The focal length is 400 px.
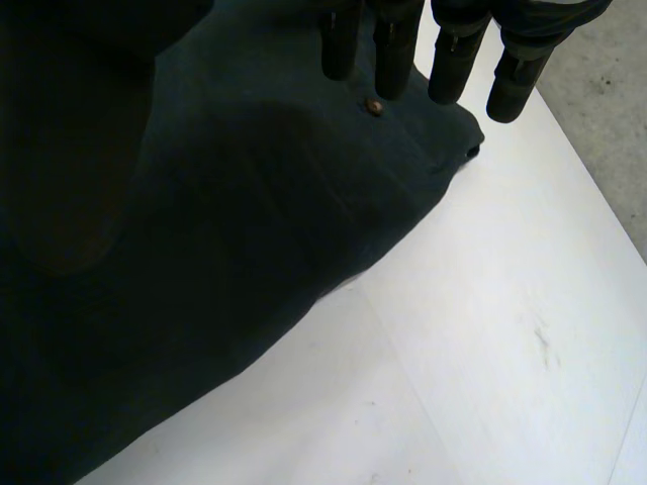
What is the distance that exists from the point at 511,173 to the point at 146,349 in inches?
15.53

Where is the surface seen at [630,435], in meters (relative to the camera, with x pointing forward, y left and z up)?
(0.355, -0.278, -0.177)

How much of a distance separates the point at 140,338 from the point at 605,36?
2.271ft

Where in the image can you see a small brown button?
[375, 106]

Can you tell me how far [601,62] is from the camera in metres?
0.56

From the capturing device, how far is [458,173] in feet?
1.17

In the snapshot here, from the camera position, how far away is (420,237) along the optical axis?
0.29 metres

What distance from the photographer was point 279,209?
22.8 centimetres

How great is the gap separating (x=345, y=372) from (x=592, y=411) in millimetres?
260

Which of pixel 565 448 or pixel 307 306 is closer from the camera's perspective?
pixel 307 306

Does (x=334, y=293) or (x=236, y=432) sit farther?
(x=334, y=293)

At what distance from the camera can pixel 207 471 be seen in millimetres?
161

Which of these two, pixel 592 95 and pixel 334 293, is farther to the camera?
pixel 592 95

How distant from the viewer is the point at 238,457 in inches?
6.67

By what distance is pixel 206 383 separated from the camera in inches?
6.78

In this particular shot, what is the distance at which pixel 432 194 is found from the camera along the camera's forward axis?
30.0 centimetres

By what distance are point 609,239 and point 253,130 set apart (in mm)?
515

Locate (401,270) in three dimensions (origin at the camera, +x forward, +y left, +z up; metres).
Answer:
(0.267, -0.055, -0.021)
